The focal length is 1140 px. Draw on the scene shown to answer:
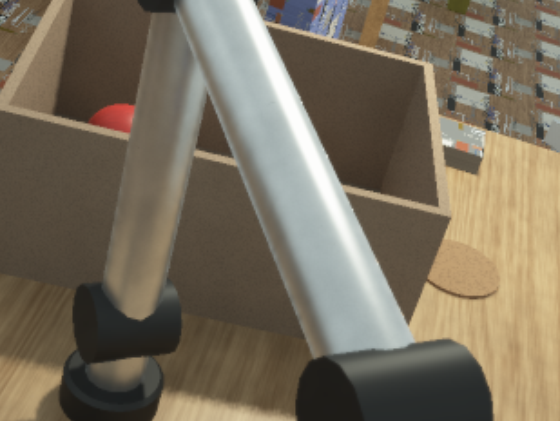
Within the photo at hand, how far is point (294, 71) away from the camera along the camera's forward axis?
1.242 m

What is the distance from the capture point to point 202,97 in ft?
2.569

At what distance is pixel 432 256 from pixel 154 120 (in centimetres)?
33.7

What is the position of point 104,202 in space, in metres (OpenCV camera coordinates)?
(-0.153, -0.007, 1.001)

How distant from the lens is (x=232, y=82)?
2.096 feet

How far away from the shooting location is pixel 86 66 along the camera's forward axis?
1253mm

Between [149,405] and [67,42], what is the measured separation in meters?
0.480

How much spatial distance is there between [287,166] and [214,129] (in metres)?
0.707

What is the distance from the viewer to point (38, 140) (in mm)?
970

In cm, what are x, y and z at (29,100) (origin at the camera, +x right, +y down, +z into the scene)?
(-23.3, -10.3, 107.8)

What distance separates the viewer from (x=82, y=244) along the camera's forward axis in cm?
102.8

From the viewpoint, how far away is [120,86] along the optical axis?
1265mm

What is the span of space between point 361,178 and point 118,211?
0.524 meters

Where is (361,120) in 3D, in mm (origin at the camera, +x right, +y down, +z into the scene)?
(91, -101, 1271)

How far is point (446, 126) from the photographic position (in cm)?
143.7

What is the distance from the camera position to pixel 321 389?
0.502m
